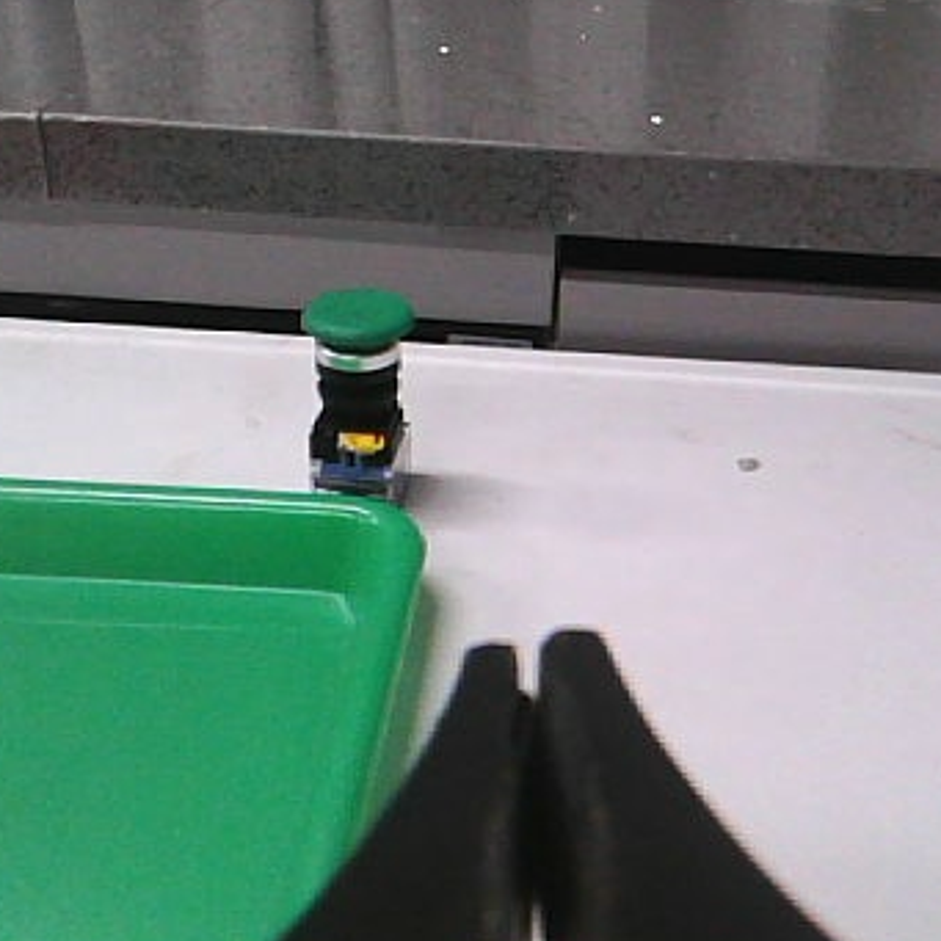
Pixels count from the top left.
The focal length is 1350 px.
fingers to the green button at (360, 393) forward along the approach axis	33.3 centimetres
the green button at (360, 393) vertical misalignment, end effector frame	down by 9.8 centimetres
